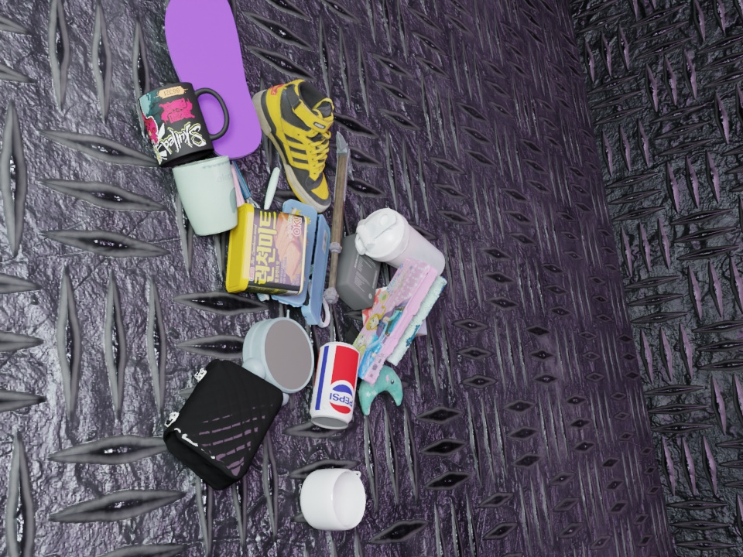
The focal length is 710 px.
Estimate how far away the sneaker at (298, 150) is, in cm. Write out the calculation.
Opposite edges: (285, 82), (325, 210)
Real size across the view ~ 23.1 cm
Size in the image = sqrt((325 - 285)**2 + (210 - 82)**2) = 134 px
Distance from the camera = focal length * real size / size in the image = 710 * 23.1 / 134 = 122.4 cm
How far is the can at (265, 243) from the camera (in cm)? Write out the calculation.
Opposite edges: (250, 204), (250, 292)
Real size across the view ~ 13.5 cm
Size in the image = 292 - 204 = 88 px
Distance from the camera = focal length * real size / size in the image = 710 * 13.5 / 88 = 108.9 cm
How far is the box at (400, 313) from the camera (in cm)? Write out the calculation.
Opposite edges: (422, 260), (358, 376)
Real size across the view ~ 23.3 cm
Size in the image = sqrt((422 - 358)**2 + (376 - 260)**2) = 132 px
Distance from the camera = focal length * real size / size in the image = 710 * 23.3 / 132 = 125.3 cm
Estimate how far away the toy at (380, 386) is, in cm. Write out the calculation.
Opposite edges: (357, 395), (401, 382)
Real size across the view ~ 8.4 cm
Size in the image = sqrt((401 - 357)**2 + (395 - 382)**2) = 46 px
Distance from the camera = focal length * real size / size in the image = 710 * 8.4 / 46 = 129.7 cm
